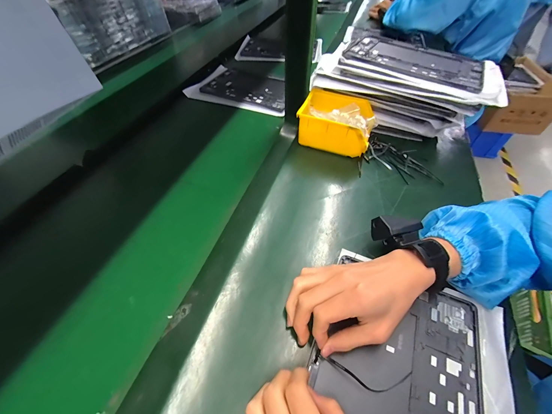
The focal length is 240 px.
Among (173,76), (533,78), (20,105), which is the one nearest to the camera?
(20,105)

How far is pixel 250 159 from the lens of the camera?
48.8 cm

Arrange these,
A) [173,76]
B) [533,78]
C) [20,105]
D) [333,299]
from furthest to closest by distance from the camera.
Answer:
[533,78] > [173,76] > [20,105] > [333,299]

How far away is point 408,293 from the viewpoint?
254mm

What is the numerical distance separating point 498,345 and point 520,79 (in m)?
1.84

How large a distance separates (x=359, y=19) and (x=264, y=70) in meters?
0.72

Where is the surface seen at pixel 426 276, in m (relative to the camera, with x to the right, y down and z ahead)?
(0.171, 0.079, 0.270)

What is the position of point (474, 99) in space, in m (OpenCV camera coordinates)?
(0.340, -0.184, 0.410)

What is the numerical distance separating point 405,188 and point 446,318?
0.22 meters

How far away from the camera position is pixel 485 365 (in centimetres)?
26.0

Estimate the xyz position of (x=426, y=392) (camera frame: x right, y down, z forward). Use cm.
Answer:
(15.4, 19.0, 24.5)

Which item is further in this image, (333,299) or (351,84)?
(351,84)

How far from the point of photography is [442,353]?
26.5 cm

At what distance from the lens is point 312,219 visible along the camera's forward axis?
39.6 cm

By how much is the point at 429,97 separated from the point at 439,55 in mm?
185

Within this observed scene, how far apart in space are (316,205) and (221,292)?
208mm

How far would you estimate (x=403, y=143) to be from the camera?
19.96 inches

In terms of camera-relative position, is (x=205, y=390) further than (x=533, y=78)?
No

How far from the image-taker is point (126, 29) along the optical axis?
804 mm

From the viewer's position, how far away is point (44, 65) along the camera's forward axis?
418 mm

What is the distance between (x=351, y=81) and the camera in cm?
46.0

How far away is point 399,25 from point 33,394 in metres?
1.24

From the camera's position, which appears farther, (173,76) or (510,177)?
(510,177)
